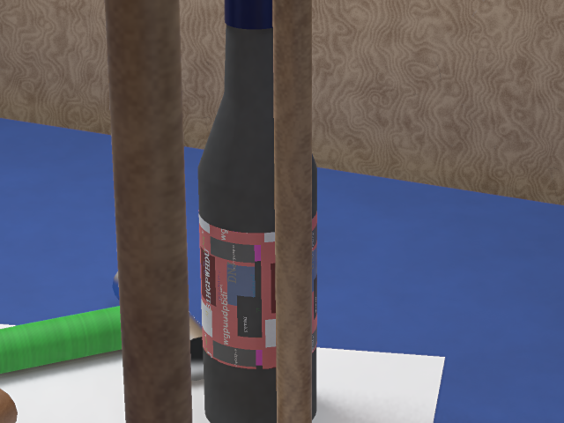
Query: Give me the depth of the bottle at 244,230. (Unit: inches) Round it. Digits only.
Result: 32
Query: How far is the surface at 549,227 from me, looking through this camera (inches)? Round it. Digits only.
Result: 43
Query: How far away from the viewer does the surface at 264,253 sit (inches)? Round it. Digits only.
Result: 32
Query: Is the camera closer to the surface at 253,416 than to the surface at 285,118? (Y/N)
Result: N
Query: Find the depth of the surface at 302,204. (Unit: inches) Round it. Digits only.
Result: 29
Query: Estimate the camera's range to the surface at 303,320. (Unit: inches) Round it. Digits only.
Result: 30
Query: I want to know how far the surface at 499,418 is from the bottle at 244,230. (Unit: inches) Round it. Digits only.
Result: 7
Query: Compute the depth of the surface at 499,418 in camera coordinates. (Unit: inches) Round it. Digits only.
Result: 34
